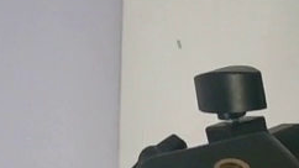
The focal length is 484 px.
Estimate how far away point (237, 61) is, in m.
0.372
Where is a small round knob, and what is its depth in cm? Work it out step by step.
Position in the image: (230, 89)
Edge pixels: (196, 99), (263, 87)
Apparent span = sqrt((263 - 196)^2 + (99 - 87)^2) = 68 px
Actual span: about 2.2 cm
Depth = focal length * actual span / apparent span = 484 * 2.2 / 68 = 15.7 cm
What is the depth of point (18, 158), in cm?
48.0
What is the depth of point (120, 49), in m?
0.490
